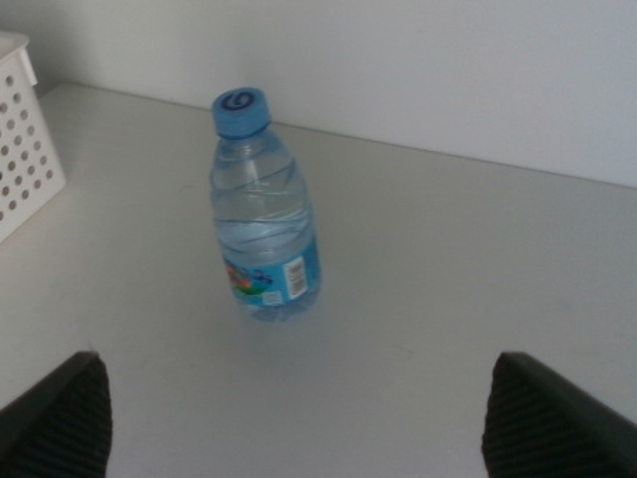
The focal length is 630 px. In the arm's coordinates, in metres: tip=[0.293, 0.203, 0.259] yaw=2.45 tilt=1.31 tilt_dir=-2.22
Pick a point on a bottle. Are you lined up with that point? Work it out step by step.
Bottle: at (266, 214)
Going straight down, the gripper lands: below the picture
Offset right in the picture ≈ -0.028 m
Offset up in the picture ≈ 0.239 m
Picture right, in the arm's axes = (cos(yaw), sin(yaw)) = (cos(2.45), sin(2.45)) = (-0.770, 0.638)
Picture up, in the arm's axes = (-sin(yaw), cos(yaw)) = (-0.638, -0.770)
Move = offset right × picture right + offset up × picture up = -0.028 × (-0.770, 0.638) + 0.239 × (-0.638, -0.770) = (-0.131, -0.202) m
Target = tip + move = (0.293, 0.203) + (-0.131, -0.202) = (0.162, 0.001) m
Length of the move = √((-0.131)² + (-0.202)²) = 0.241 m
Lined up (within 0.02 m)? 0.241 ≥ 0.02, so no
